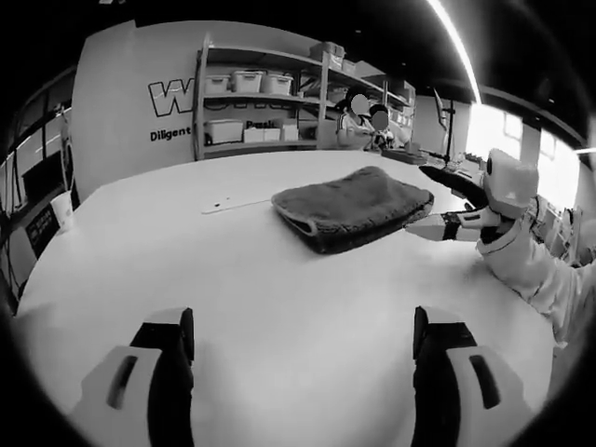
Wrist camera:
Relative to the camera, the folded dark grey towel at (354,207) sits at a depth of 11.8 inches.
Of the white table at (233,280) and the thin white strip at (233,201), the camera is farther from the thin white strip.
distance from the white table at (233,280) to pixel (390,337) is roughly 6.2 inches
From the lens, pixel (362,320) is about 5.9 inches away.
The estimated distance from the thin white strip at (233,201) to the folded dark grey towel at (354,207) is 8.9 inches.
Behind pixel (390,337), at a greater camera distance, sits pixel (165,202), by 8.7 inches.
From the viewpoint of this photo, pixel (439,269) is 8.2 inches away.
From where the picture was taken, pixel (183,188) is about 17.3 inches away.
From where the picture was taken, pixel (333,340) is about 5.2 inches away.
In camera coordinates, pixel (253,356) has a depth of 4.6 inches.
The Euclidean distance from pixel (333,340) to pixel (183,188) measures 19.3 inches.
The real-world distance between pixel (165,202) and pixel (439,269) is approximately 20.1 inches.
